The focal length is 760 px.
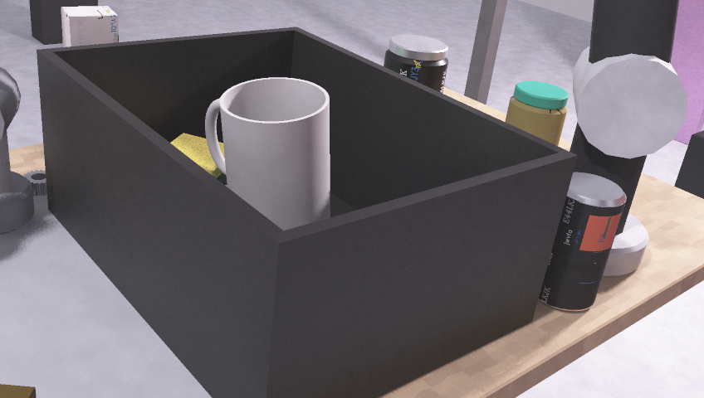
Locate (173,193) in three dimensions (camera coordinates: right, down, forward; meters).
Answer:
(-0.129, -0.004, 0.547)

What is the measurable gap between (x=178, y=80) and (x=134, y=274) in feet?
0.84

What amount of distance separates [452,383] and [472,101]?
72.6 cm

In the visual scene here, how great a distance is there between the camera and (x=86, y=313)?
64.2 cm

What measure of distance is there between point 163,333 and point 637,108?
0.48 m

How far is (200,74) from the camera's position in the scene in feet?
2.70

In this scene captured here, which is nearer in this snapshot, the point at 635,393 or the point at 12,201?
the point at 12,201

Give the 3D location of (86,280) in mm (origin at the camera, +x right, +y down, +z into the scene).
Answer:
(-238, 74, 683)

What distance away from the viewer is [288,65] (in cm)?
89.5

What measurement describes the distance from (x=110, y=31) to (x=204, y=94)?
122 millimetres

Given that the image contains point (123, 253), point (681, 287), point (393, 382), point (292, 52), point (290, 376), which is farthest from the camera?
point (292, 52)

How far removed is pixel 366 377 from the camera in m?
0.57

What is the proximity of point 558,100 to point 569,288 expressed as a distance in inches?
11.97

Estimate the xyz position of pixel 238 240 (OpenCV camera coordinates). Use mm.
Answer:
(-72, 26, 486)

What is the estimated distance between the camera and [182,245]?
55.3cm

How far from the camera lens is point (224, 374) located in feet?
1.78

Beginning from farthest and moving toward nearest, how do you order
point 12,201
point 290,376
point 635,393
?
point 635,393
point 12,201
point 290,376

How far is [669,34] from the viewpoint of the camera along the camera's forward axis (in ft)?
2.35

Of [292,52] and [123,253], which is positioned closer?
[123,253]

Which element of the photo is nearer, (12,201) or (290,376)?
(290,376)

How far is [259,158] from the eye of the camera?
0.60m

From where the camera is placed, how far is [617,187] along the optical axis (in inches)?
27.79

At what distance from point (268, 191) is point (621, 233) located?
1.355 ft
